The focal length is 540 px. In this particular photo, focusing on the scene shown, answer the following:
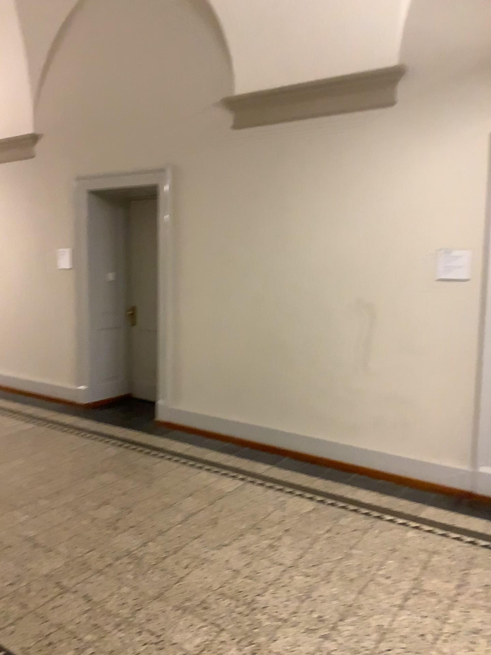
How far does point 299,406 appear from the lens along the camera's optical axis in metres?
4.57

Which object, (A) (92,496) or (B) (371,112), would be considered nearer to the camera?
(A) (92,496)

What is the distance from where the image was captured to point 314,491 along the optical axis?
12.4 ft

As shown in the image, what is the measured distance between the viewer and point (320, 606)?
2527mm

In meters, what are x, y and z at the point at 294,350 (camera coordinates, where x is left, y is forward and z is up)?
(-0.42, 4.55, -0.25)

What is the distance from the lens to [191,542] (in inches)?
121

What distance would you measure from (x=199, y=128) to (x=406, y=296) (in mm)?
2443

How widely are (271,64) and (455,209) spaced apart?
1.97 m

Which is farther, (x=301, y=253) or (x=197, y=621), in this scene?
(x=301, y=253)

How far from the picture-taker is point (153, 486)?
382cm

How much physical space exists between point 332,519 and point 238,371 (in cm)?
184

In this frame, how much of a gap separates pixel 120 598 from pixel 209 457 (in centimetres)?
187

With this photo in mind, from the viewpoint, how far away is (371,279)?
413 cm

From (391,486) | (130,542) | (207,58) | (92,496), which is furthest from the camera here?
(207,58)

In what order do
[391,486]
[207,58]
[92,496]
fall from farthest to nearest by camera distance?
1. [207,58]
2. [391,486]
3. [92,496]

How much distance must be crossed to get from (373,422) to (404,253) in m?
1.31

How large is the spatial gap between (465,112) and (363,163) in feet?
2.54

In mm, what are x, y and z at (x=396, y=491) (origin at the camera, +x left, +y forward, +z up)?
(-1062, 3791, -1195)

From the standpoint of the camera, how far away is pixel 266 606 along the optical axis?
252cm

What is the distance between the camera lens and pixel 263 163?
4602mm

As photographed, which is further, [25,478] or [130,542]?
[25,478]

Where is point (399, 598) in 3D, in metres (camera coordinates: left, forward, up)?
(-0.74, 2.59, -1.33)

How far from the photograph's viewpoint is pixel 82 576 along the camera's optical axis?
273cm
